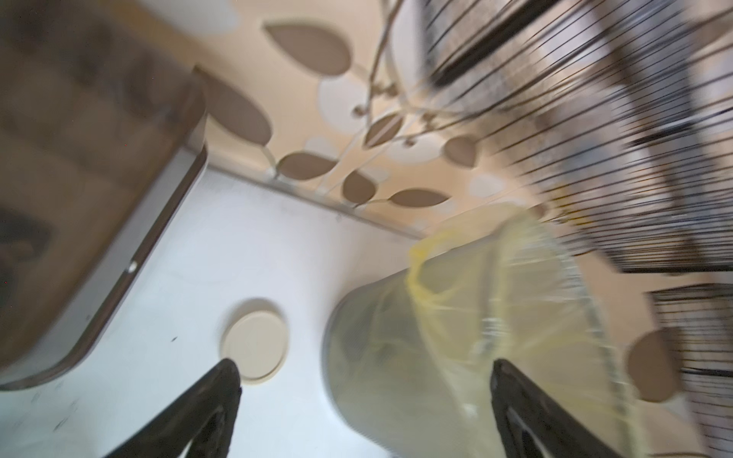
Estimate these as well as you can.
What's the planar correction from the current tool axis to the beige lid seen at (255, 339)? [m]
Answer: left 0.142 m, then down 0.182 m
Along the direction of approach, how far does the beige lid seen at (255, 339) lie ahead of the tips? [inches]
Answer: 6.8 in
